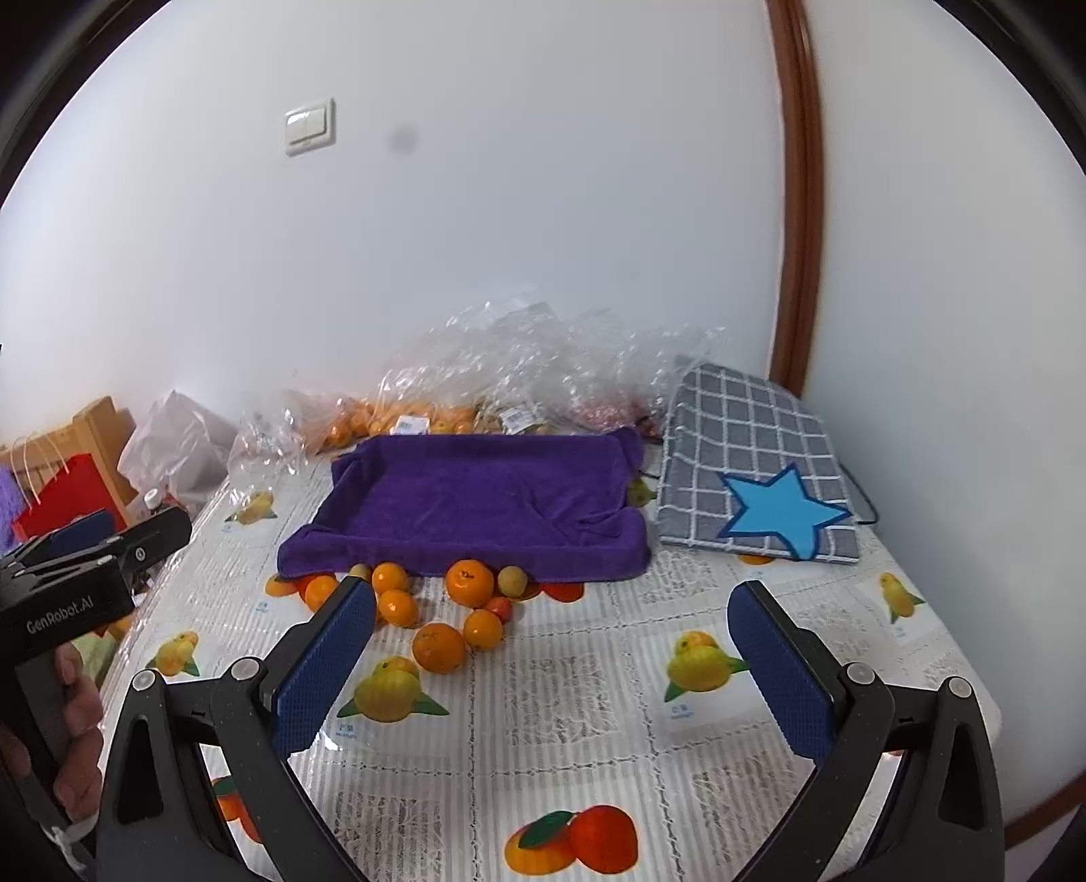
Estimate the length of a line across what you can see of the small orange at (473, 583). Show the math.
Real size ≈ 4.2 cm
Endpoints: (445, 583), (494, 583)
Size in pixels = 494 - 445 = 49 px
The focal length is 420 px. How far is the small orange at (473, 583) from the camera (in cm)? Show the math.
Depth = focal length * real size / size in pixels = 420 * 4.2 / 49 = 36.0 cm
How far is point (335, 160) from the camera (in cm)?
46.4
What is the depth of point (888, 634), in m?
0.277
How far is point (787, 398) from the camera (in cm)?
55.9
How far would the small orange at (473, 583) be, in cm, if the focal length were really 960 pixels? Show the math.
Depth = focal length * real size / size in pixels = 960 * 4.2 / 49 = 82.3 cm
